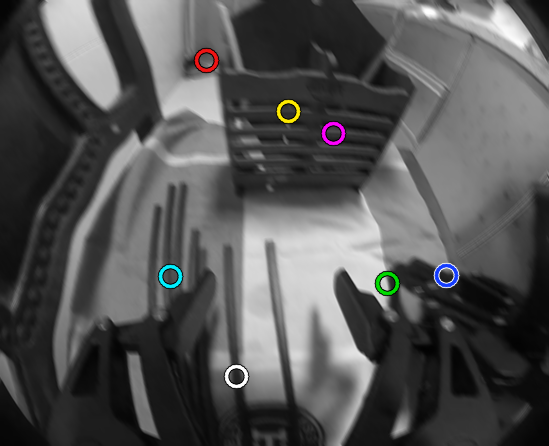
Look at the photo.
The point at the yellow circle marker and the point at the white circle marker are twenty centimetres apart.
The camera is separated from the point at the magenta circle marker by sixteen centimetres.
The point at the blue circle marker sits thirteen centimetres from the camera.
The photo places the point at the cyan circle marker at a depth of seventeen centimetres.
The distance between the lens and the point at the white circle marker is thirteen centimetres.
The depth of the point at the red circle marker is one hundred fifty-two centimetres.
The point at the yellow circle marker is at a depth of fourteen centimetres.
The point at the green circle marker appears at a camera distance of seventeen centimetres.
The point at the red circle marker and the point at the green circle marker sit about two hundred twenty-one centimetres from each other.
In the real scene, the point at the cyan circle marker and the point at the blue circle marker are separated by twenty-four centimetres, point to point.
